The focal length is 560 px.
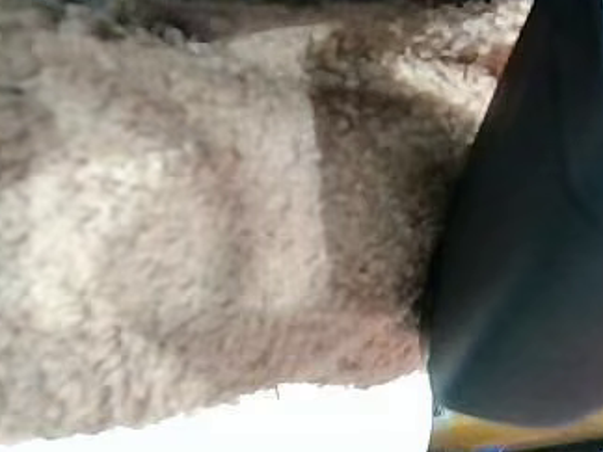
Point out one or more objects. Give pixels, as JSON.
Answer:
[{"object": "brown cloth", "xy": [80, 242]}]

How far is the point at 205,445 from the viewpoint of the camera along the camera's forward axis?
0.385 ft

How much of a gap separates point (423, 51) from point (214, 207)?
0.151 feet

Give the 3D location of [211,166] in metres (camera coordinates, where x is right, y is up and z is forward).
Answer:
(-0.016, 0.011, 0.103)

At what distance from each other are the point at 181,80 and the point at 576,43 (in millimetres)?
66

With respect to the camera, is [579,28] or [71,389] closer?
[579,28]

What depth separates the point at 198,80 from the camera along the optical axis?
0.100 metres

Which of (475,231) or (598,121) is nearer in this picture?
(598,121)

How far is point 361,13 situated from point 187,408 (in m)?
0.076

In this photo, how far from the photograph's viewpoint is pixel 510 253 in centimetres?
8.5

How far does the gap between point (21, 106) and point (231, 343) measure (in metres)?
0.055

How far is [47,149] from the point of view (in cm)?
10.3

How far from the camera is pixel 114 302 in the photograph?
10.8cm

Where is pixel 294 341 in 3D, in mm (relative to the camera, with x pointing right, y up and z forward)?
(-1, -21, 107)

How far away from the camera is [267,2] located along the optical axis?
3.45 inches

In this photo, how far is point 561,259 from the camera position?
0.254 feet

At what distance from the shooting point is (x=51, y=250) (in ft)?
0.341
